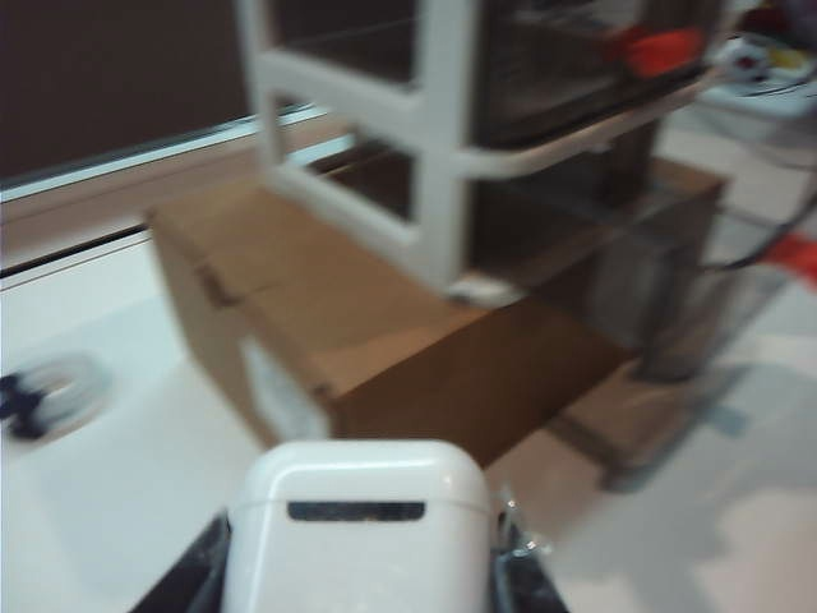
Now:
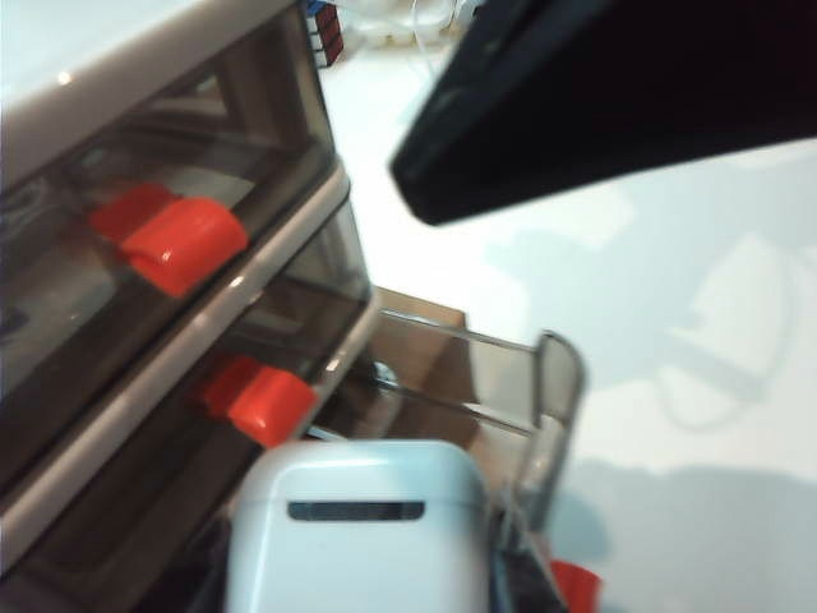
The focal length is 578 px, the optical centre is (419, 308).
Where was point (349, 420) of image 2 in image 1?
[619, 201]
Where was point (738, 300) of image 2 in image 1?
out of view
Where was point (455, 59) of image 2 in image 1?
out of view
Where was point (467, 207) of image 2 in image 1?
out of view
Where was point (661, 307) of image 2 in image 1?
out of view
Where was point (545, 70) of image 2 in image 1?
out of view
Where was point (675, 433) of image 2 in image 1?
out of view
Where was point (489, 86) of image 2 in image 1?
out of view
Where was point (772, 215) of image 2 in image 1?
out of view
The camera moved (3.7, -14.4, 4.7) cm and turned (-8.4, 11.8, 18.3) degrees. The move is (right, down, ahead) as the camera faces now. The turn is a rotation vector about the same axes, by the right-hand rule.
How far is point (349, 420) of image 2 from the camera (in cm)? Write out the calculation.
Match in image 1: (619, 201)
Lens distortion: small
With the camera's turn undone = (619, 201) rotated by (8.4, -11.8, -18.3) degrees = (444, 78)
Parallax in y = 78 - 420 = -342 px
Pixels from centre = 78 - 308 = -230 px
Depth = (focal length · move down - pixels from centre · move ahead) / parallax = (578 · (-14.4) - (-230) · 4.7) / (-342) = (-8323.2 - (-1081)) / (-342) = -7242.2 / (-342) = 21.2 cm
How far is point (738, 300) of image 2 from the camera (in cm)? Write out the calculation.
Match in image 1: out of view, so can't triangulate
Estimated depth ≈ 35.7 cm
